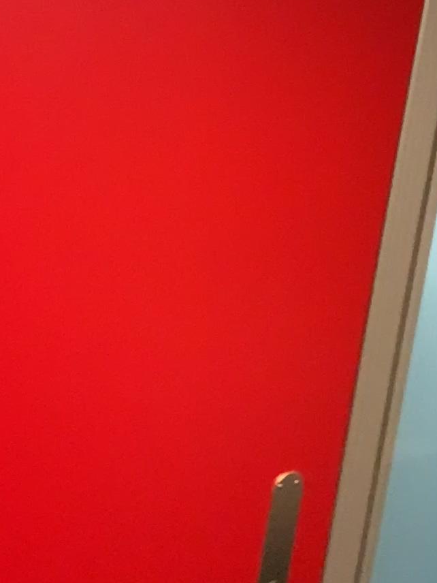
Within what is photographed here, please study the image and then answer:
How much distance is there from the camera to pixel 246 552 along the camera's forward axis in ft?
3.57

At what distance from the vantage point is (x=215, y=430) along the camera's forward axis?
1009 mm

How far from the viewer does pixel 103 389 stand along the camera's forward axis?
2.99 ft

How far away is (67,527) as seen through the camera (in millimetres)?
936

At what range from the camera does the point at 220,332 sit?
3.19ft

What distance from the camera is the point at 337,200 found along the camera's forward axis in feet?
3.31

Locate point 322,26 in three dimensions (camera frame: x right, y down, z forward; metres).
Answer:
(0.09, -0.23, 0.93)

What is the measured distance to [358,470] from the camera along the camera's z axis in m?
1.15

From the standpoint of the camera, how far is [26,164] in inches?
31.4

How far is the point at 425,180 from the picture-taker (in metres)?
1.08

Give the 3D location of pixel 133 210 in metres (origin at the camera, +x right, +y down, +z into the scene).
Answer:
(-0.07, -0.07, 0.87)
